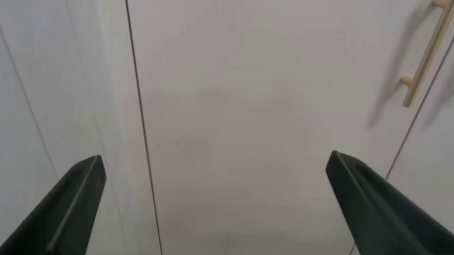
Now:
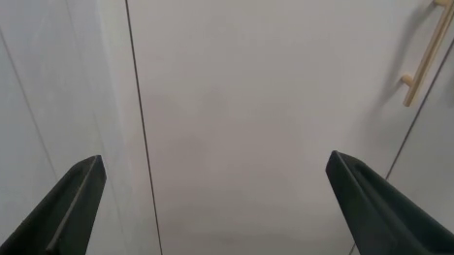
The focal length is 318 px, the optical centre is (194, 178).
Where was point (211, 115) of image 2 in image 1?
[211, 116]
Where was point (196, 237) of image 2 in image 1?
[196, 237]
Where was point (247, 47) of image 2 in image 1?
[247, 48]
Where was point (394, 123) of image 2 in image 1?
[393, 123]
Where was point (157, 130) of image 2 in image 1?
[157, 130]
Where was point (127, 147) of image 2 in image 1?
[127, 148]
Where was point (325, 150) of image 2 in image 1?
[326, 151]
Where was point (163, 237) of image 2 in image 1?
[163, 237]
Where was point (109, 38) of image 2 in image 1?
[109, 38]
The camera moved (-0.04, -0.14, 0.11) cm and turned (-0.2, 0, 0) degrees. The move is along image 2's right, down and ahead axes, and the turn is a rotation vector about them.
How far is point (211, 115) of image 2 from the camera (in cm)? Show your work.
Match in image 1: (211, 116)
Lens distortion: small
Without the rotation = (211, 116) rotated by (0.2, 0, 0) degrees = (211, 115)
Parallax in x = 211 − 211 = 0 px, too small to triangulate
Depth ≈ 53.1 cm
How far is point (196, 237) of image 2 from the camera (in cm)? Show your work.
Match in image 1: (196, 237)
Lens distortion: small
Without the rotation = (196, 237) rotated by (0.2, 0, 0) degrees = (196, 236)
Parallax in y = 236 − 237 = -1 px, too small to triangulate
Depth ≈ 72.8 cm
